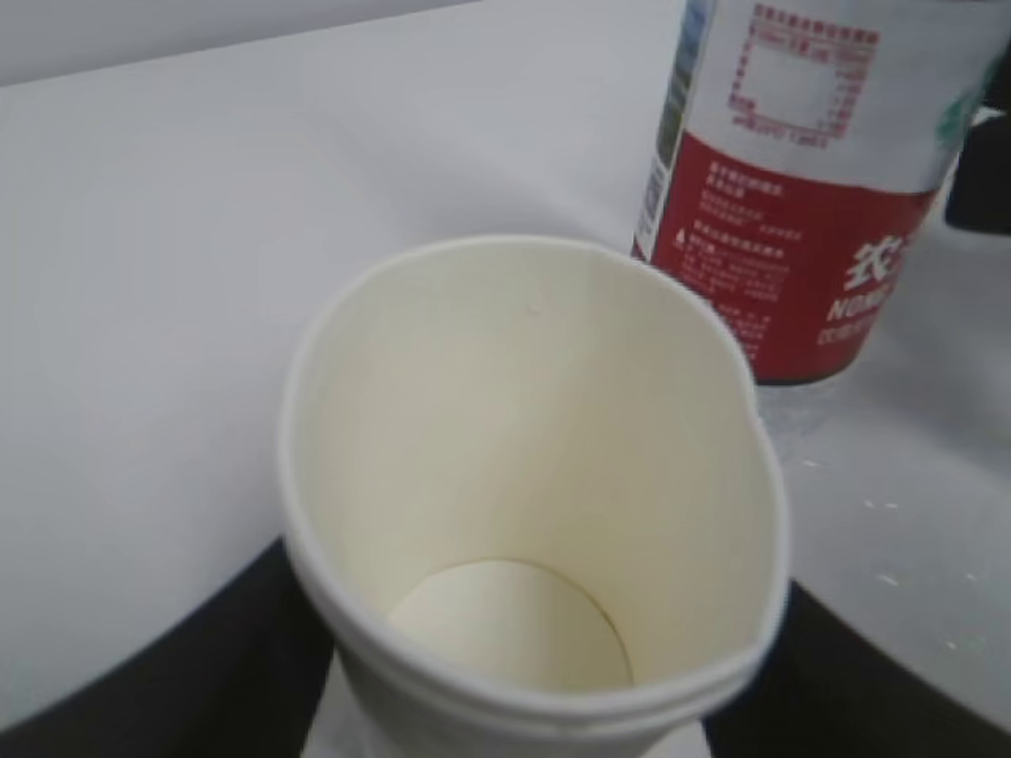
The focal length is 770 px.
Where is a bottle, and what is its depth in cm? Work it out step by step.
Position in the image: (806, 237)
Endpoints: (656, 141), (932, 202)
Span in pixels = √((932 - 656)² + (202 - 141)²) = 283 px
Real span ≈ 5.5 cm
Depth = focal length × real span / span in pixels = 770 × 5.5 / 283 = 15.0 cm
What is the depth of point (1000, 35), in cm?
13.1
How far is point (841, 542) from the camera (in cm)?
18.4
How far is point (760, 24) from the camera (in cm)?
13.6
